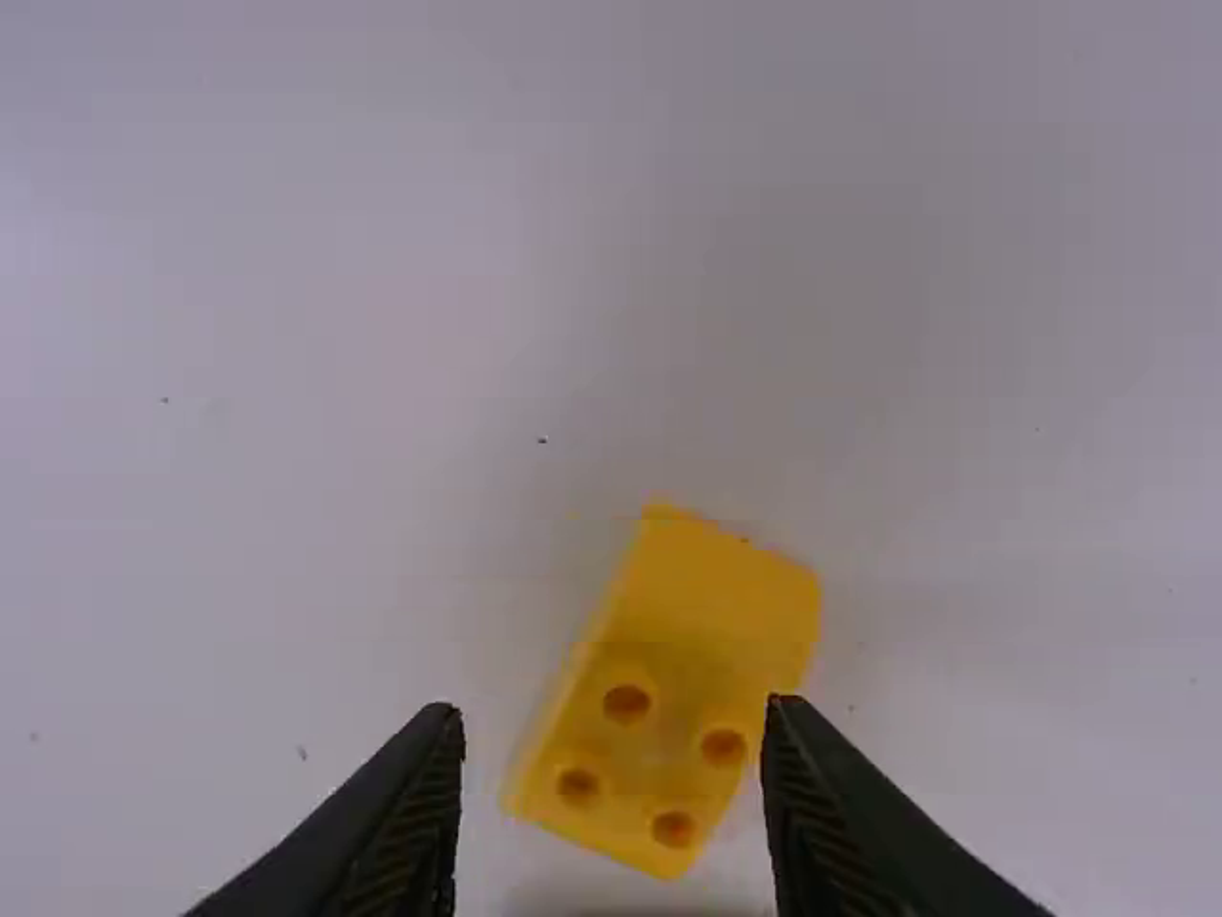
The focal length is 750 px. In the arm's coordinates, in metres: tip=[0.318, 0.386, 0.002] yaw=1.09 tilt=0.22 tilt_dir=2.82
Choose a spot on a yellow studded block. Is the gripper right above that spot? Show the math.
Yellow studded block: pixel (663, 696)
Where the gripper would land: (622, 675)
Error right in the picture: about 0.006 m
Error up in the picture: about -0.003 m
Picture right, in the arm's axes = (cos(yaw), sin(yaw)) = (cos(1.09), sin(1.09)) = (0.462, 0.887)
Picture up, in the arm's axes = (-sin(yaw), cos(yaw)) = (-0.887, 0.462)
Move = error right * picture right + error up * picture up = 0.006 * (0.462, 0.887) + (-0.003) * (-0.887, 0.462) = (0.005, 0.004) m
New position = tip + move = (0.318, 0.386) + (0.005, 0.004) = (0.323, 0.390) m
Distance to move = sqrt(0.005^2 + 0.004^2) = 0.006 m
Lined up (within 0.02 m)? 0.006 < 0.02, so yes
